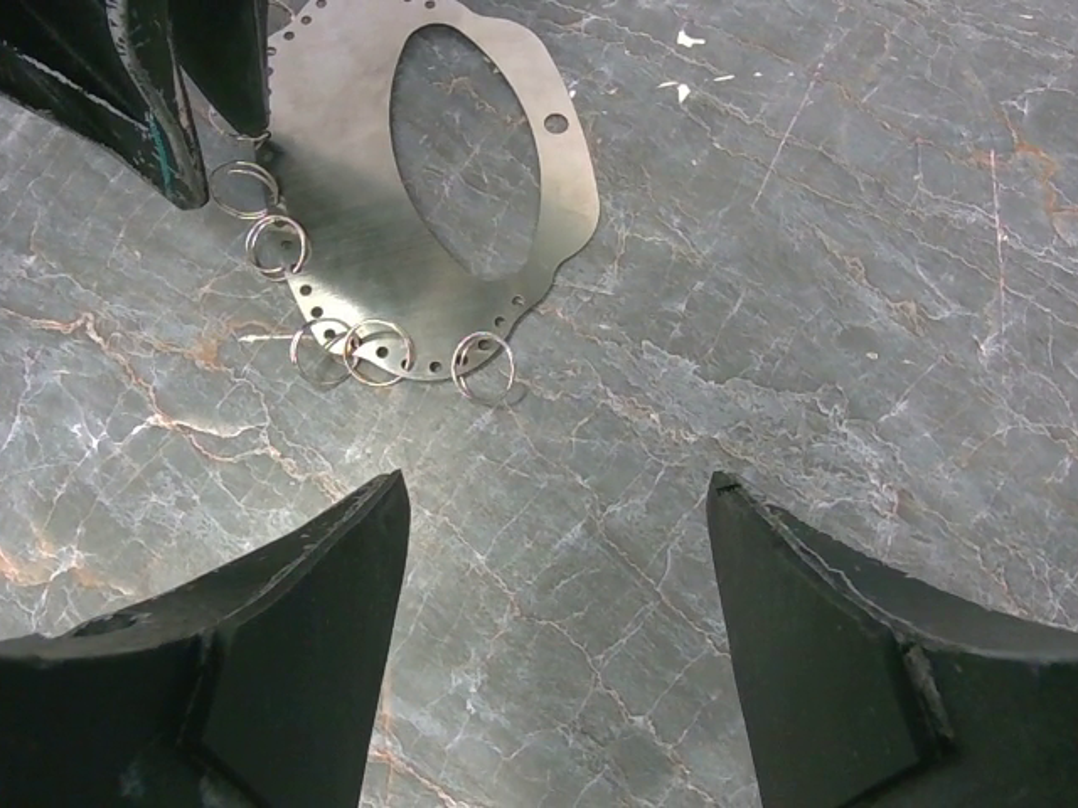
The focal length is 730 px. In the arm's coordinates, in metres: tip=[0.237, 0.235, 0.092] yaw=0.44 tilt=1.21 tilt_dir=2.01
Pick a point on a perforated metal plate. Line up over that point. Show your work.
Perforated metal plate: at (381, 273)
Going straight down, the gripper lands at: (561, 543)
Offset right in the picture ≈ -0.064 m
Offset up in the picture ≈ 0.094 m
Picture right, in the arm's axes = (cos(yaw), sin(yaw)) = (cos(0.44), sin(0.44)) = (0.905, 0.426)
Picture up, in the arm's axes = (-sin(yaw), cos(yaw)) = (-0.426, 0.905)
Move = offset right × picture right + offset up × picture up = -0.064 × (0.905, 0.426) + 0.094 × (-0.426, 0.905) = (-0.098, 0.058) m
New position = tip + move = (0.237, 0.235) + (-0.098, 0.058) = (0.139, 0.293) m
Length of the move = √((-0.098)² + 0.058²) = 0.114 m
Already lined up (within 0.02 m)? 0.114 ≥ 0.02, so no
